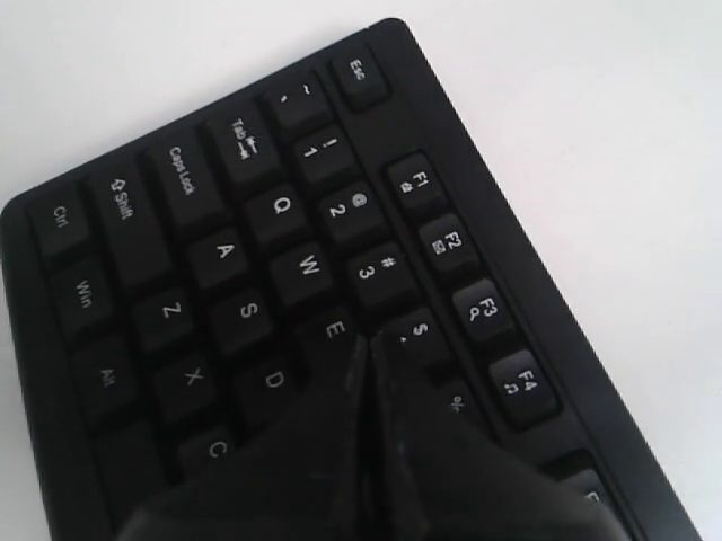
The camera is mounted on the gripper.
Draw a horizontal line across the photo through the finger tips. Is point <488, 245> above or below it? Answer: Above.
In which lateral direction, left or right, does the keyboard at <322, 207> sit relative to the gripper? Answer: Left.
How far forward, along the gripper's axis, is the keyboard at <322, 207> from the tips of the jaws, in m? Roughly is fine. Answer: Approx. 0.05 meters.
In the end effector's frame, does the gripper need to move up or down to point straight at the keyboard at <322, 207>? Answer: Up.
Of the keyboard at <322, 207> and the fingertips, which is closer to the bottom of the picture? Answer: The fingertips.
